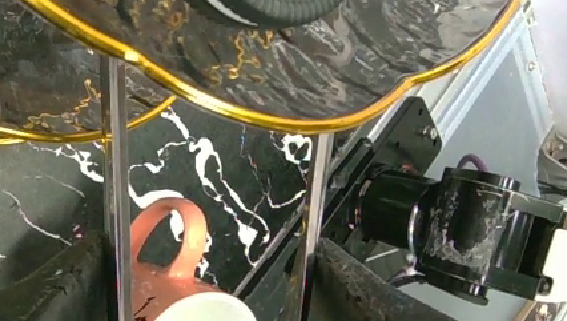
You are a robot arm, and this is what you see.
What is the depth value of pixel x=482, y=1? Tell me briefly.

Close to 12.0 centimeters.

Tell me the distance from the viewpoint to pixel x=214, y=0. Tell me briefly.

8.4 centimeters or so.

Need the closer of pixel x=414, y=79 and pixel x=69, y=192 to the camera. Tell me briefly.

Going with pixel x=414, y=79.

Does pixel x=495, y=217 lie beyond 24 centimeters of the camera? (Y/N)

Y.

Between pixel x=302, y=96 and pixel x=474, y=297, which is further from where the shot was taken? Tell me briefly.

That would be pixel x=474, y=297.

How much is the distance from pixel x=302, y=96 to pixel x=495, y=217? Tell me briefly.

It comes to 33.4 centimeters.

How far are pixel x=474, y=297 and pixel x=482, y=1 from each other? Tell me briefly.

The distance is about 32.6 centimeters.

